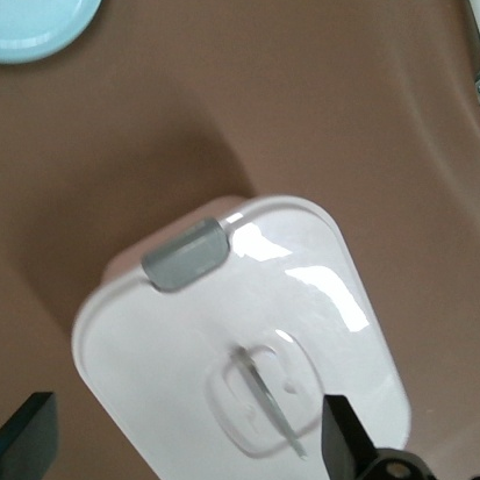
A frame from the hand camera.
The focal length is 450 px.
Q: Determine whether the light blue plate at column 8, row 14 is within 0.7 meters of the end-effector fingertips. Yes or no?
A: Yes.
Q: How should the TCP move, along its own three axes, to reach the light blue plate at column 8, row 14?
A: 0.170 meters to the left / 0.244 meters up / 0.243 meters forward.
